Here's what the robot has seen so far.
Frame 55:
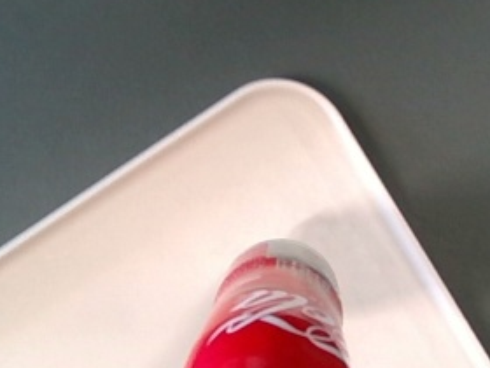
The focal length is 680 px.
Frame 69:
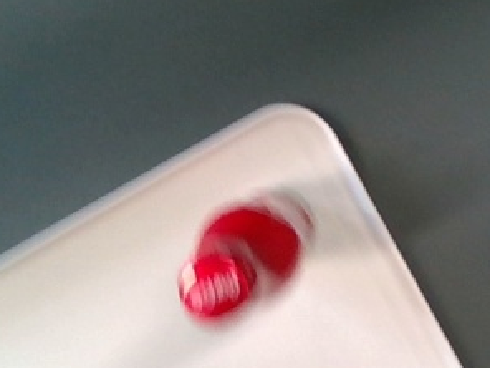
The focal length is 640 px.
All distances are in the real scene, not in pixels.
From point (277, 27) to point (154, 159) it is 0.11 m.
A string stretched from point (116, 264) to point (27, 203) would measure 0.07 m.
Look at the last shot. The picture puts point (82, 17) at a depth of 0.42 m.
